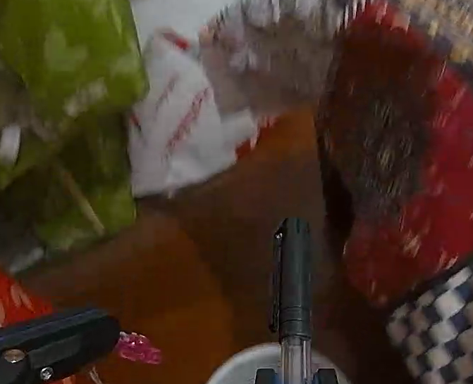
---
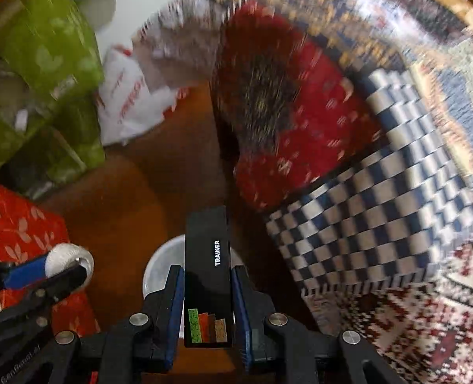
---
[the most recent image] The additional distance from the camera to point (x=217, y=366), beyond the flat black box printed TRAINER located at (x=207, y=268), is 36 centimeters.
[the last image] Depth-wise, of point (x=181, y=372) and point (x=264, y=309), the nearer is point (x=264, y=309).
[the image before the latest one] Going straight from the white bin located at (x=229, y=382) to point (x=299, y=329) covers 40 centimeters.
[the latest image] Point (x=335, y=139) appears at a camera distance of 18 centimeters.
